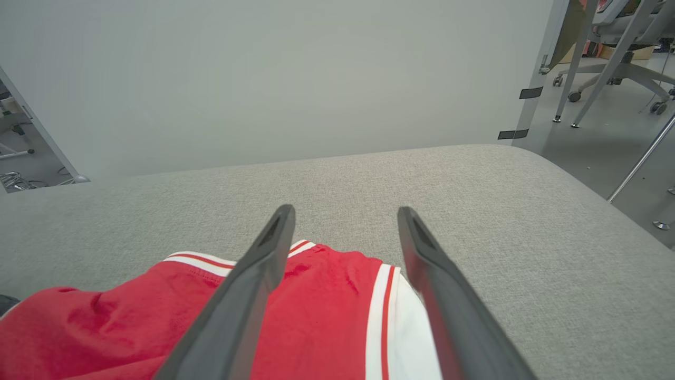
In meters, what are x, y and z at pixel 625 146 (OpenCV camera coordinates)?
(1.425, -0.212, 1.201)

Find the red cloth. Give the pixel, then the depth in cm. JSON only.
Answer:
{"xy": [327, 316], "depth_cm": 17.6}

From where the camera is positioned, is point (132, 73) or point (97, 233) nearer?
point (97, 233)

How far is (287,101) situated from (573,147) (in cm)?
145.6

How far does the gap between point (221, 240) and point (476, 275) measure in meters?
0.242

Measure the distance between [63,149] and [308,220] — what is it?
839 mm

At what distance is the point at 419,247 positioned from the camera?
0.277 feet

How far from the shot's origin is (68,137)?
65.7 cm

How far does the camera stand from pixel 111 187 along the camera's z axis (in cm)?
40.0

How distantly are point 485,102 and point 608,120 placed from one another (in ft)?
5.058

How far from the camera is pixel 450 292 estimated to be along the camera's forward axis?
6.9 cm

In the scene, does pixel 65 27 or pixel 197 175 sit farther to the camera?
pixel 65 27

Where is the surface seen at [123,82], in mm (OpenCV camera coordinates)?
(-480, -241, 564)

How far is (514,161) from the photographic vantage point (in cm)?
36.9

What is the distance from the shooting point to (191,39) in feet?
1.666

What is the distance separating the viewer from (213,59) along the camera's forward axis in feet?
1.737

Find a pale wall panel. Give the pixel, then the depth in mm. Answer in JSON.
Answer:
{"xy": [263, 79], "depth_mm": 549}

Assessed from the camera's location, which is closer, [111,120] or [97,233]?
[97,233]

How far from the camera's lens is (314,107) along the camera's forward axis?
580 millimetres
